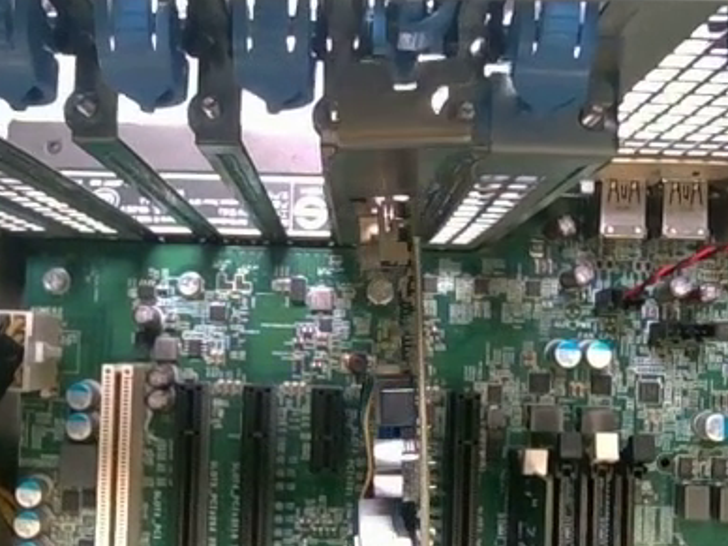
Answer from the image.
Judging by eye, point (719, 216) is 8.8 inches from the camera.
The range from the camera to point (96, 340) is 8.8 inches.
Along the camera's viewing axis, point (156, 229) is 8.5 inches out.
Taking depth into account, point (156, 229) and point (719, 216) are 6.5 inches apart.
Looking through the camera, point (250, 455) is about 8.6 inches away.
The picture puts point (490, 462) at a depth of 8.8 inches.
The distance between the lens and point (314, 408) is 8.6 inches.
